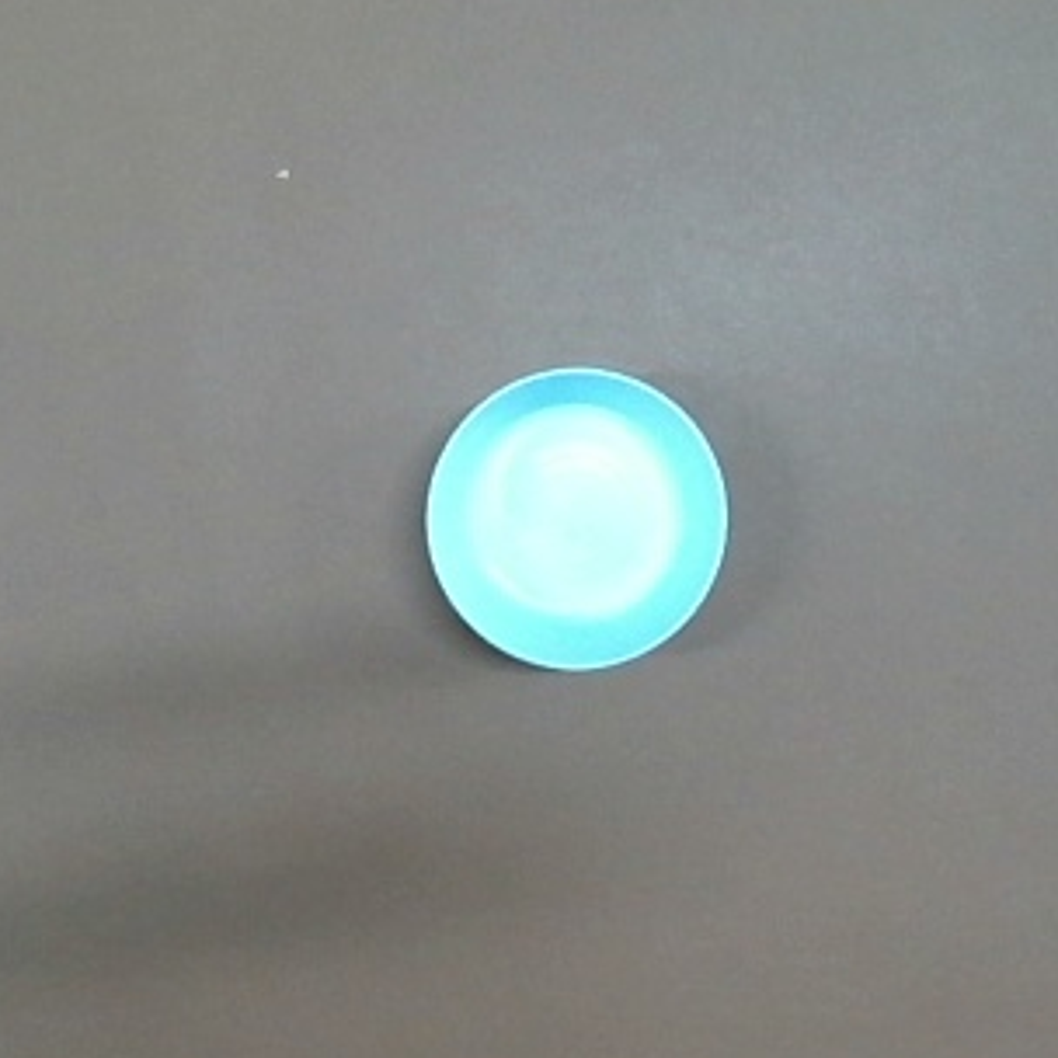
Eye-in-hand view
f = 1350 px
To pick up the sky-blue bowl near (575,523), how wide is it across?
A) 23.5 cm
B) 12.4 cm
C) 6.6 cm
B
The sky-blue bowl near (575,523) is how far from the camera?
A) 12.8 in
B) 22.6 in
B
